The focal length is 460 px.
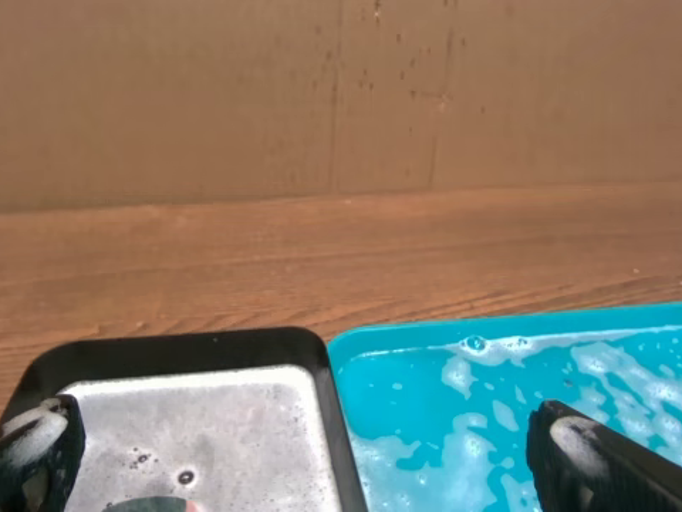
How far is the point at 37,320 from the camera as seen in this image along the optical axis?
368 millimetres

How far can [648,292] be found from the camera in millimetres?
464

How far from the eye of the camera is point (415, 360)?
35.4 centimetres

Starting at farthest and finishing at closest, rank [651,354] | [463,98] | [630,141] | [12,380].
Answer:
1. [630,141]
2. [463,98]
3. [651,354]
4. [12,380]

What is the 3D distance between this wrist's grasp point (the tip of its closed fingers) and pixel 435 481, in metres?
0.21

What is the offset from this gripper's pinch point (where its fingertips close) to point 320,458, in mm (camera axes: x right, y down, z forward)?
(-5, 86, 177)

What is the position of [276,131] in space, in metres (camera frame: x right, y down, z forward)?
(-0.083, -0.157, 0.579)

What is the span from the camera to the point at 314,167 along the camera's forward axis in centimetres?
61.3

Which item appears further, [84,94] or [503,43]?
[503,43]

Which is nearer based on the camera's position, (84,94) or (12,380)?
(12,380)

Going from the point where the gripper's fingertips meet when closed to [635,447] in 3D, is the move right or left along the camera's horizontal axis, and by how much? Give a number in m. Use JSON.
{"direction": "right", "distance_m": 0.055}

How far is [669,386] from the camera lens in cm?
34.7

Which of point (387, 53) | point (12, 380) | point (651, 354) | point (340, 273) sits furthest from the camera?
point (387, 53)

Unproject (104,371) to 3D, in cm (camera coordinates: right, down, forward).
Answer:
(-15.8, 7.7, 29.6)

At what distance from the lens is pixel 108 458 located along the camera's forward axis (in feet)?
0.84

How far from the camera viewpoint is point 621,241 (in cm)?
55.6

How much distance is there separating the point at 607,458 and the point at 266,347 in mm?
264

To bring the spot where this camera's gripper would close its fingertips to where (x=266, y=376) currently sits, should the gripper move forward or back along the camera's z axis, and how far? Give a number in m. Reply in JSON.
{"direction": "forward", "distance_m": 0.225}

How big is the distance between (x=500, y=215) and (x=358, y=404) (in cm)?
37.9

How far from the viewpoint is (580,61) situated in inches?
24.79

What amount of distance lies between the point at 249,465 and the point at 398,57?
0.49 m

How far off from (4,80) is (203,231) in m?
0.28

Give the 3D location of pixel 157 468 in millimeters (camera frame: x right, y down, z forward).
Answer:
(-106, 122, 256)

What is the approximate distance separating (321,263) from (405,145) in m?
0.24

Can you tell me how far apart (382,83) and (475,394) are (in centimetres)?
40.6

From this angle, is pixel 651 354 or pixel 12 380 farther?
pixel 651 354

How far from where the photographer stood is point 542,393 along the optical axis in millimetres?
332
